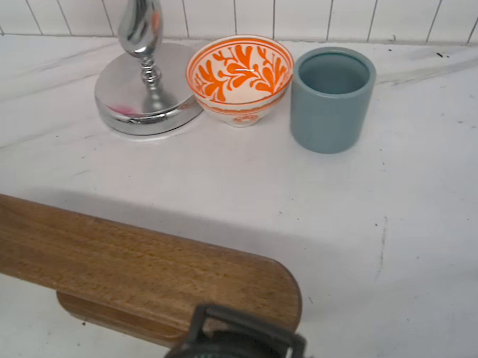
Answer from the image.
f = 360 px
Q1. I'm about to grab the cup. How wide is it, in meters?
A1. Around 0.072 meters, I'd say.

